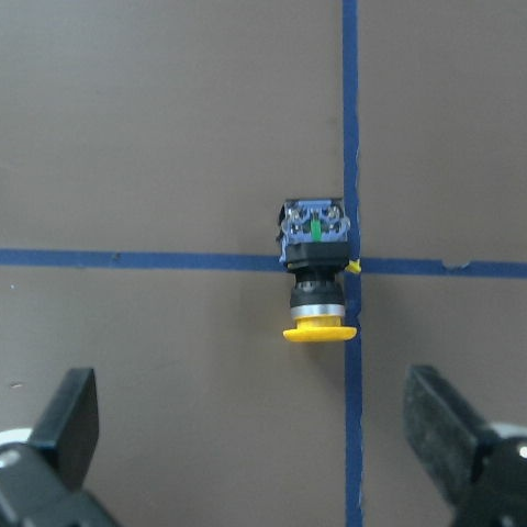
| left/right shift for the button | right by 4.3 centimetres |
| the button offset from the gripper tips along pointing direction | 12.2 centimetres |
| tool-frame up/down offset to the button | up by 1.0 centimetres |
